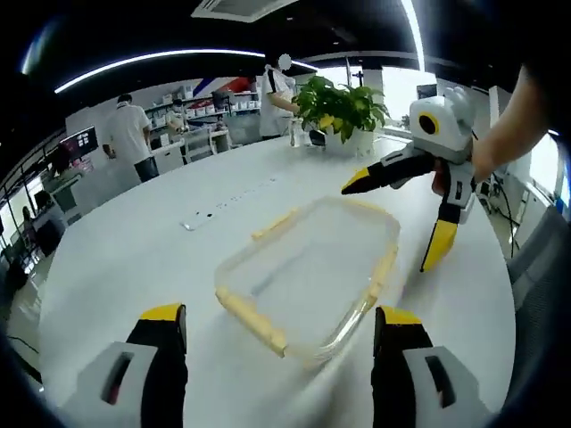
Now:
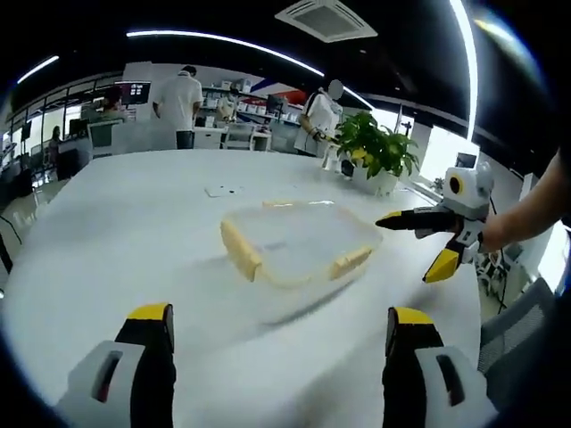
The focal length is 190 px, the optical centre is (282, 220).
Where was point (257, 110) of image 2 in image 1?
[206, 111]
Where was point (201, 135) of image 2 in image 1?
[161, 157]
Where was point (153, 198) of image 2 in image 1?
[133, 259]
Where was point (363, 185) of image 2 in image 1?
[340, 151]
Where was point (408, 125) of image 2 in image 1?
[359, 74]
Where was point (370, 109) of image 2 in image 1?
[315, 71]
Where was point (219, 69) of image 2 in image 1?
[154, 86]
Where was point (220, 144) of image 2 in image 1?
[183, 158]
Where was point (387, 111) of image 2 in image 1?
[334, 67]
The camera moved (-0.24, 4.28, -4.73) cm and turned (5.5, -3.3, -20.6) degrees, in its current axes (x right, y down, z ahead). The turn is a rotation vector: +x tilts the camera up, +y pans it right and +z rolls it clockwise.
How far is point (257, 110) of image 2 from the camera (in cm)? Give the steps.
In image 1: (206, 111)
Lens distortion: too large to triangulate
Estimated depth ~ 451.6 cm
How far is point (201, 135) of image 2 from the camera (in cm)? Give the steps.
In image 1: (161, 157)
Lens distortion: too large to triangulate
Estimated depth ~ 248.5 cm
